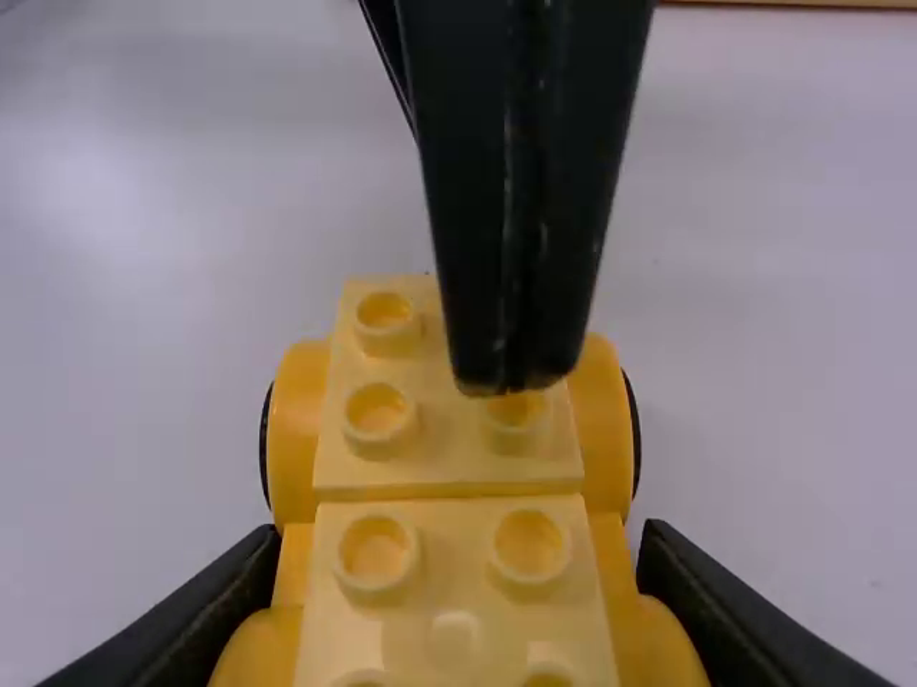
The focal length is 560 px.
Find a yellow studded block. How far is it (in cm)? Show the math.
Pixel: (440, 593)
Opposite edges: (307, 591), (601, 591)
Size in the image = 601 − 307 = 294 px
Actual size ≈ 3.2 cm
Depth = focal length × actual size ÷ size in the image = 560 × 3.2 ÷ 294 = 6.1 cm
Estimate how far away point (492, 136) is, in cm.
4.0
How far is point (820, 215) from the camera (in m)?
0.173
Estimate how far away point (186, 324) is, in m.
0.141
